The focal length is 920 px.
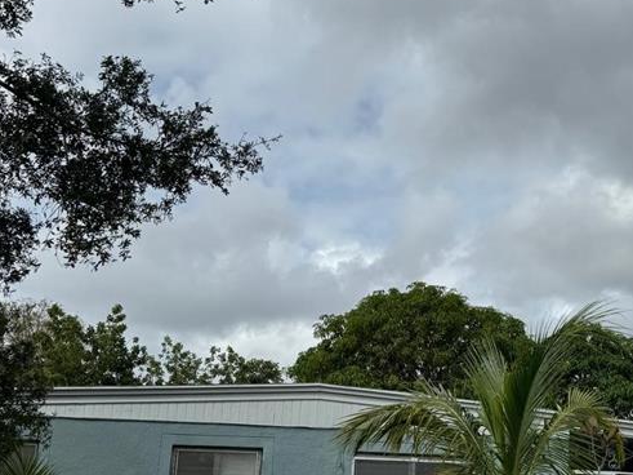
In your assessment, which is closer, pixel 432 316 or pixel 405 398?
pixel 405 398

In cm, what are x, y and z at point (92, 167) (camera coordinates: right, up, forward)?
(-174, 54, 762)

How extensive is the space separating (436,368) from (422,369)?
436mm

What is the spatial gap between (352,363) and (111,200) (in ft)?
69.0

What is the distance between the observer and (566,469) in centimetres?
825

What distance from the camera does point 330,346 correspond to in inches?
1131

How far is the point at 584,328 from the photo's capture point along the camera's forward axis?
25.8ft

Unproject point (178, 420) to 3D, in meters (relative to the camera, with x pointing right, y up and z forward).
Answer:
(-1.78, -2.39, 12.16)

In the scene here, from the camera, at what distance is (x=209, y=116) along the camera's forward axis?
7.74 metres

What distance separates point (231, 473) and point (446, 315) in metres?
16.1

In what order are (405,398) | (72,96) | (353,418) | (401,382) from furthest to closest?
(401,382), (405,398), (353,418), (72,96)

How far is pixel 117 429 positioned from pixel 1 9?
6.08 meters

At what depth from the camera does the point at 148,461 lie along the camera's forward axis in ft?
39.5

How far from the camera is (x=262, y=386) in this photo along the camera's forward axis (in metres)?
12.4

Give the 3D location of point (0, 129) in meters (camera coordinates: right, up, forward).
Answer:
(-2.19, 0.73, 6.86)

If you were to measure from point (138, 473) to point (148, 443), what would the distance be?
39 cm

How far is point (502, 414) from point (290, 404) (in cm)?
488

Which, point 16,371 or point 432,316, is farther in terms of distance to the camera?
point 432,316

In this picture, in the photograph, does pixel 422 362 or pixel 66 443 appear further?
pixel 422 362

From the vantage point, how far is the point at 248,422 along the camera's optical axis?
12198 millimetres

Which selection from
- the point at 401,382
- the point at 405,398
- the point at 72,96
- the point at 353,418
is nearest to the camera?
the point at 72,96

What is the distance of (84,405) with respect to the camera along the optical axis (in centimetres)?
1212

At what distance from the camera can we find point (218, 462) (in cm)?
1217
